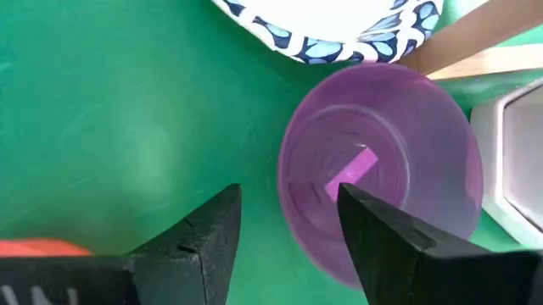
Relative to the end effector, the blue-patterned bowl @ (402, 30) falls on the right.
With respect to the fingers, the purple bowl @ (379, 136) is located on the right.
The approach depth from the fingertips to the purple bowl @ (379, 136) is about 7 cm.
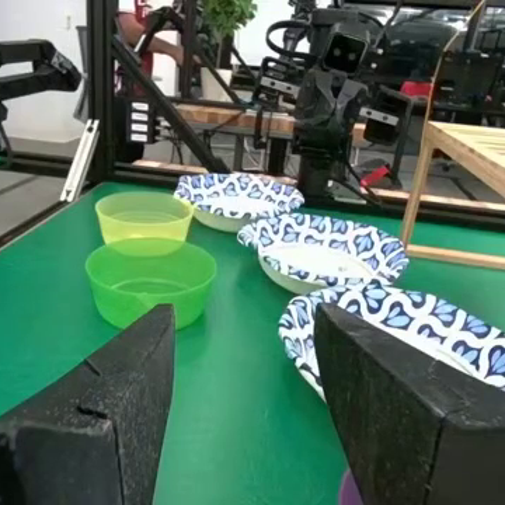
Relative to the end effector, the blue-patterned white bowl @ (418, 317) falls on the right.
The approach depth from the fingertips to the blue-patterned white bowl @ (418, 317) is about 25 cm.
